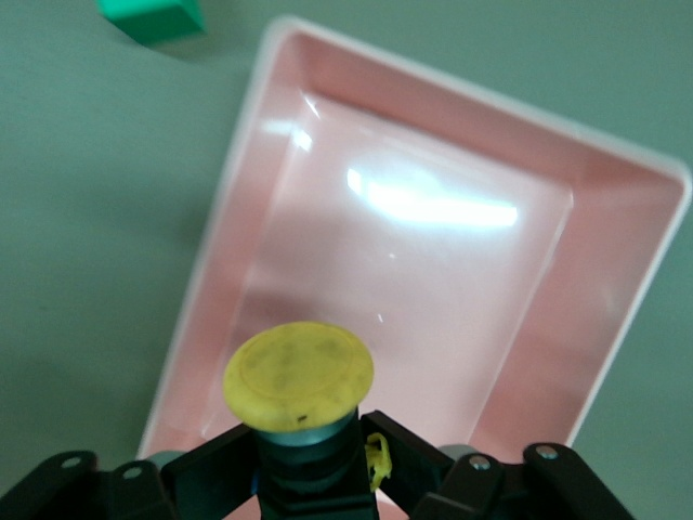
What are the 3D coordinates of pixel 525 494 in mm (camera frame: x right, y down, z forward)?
(41, 54, 96)

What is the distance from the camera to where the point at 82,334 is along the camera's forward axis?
344mm

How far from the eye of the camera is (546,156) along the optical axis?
27.1 centimetres

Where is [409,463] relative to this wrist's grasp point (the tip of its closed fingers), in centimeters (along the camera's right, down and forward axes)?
(2.8, -0.4, -4.8)

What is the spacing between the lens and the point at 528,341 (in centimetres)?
31.4

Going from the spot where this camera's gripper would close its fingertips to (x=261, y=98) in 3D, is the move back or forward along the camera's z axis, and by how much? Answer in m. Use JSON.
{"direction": "forward", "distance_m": 0.071}

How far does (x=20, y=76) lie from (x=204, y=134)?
0.474ft

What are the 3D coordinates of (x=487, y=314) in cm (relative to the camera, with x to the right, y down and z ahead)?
(11.1, 4.2, 33.4)

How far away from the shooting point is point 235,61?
31.1 cm

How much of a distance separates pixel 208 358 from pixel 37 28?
0.904 feet

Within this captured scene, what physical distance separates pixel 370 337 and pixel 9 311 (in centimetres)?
29.9

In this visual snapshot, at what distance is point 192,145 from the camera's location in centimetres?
32.0

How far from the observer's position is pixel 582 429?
34.9cm

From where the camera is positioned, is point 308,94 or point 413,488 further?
point 308,94

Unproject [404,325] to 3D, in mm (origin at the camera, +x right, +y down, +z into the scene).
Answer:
(45, 51, 338)

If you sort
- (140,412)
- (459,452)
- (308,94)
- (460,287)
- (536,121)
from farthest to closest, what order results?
(140,412) > (460,287) > (308,94) > (536,121) > (459,452)

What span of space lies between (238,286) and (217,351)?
5.6cm

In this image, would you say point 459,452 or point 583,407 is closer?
point 459,452

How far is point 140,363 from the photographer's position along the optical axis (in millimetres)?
348

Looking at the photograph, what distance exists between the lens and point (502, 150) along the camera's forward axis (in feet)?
0.949

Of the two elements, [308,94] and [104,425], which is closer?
[308,94]

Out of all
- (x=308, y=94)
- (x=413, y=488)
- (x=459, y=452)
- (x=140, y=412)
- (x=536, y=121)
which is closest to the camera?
(x=413, y=488)

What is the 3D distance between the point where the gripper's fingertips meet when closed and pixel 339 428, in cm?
6.2

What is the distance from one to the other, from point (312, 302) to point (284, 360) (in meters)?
0.226

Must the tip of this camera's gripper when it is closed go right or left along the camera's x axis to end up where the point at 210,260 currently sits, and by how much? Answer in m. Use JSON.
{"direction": "left", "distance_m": 0.070}

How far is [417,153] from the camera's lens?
0.318 m

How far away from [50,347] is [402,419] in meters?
0.300
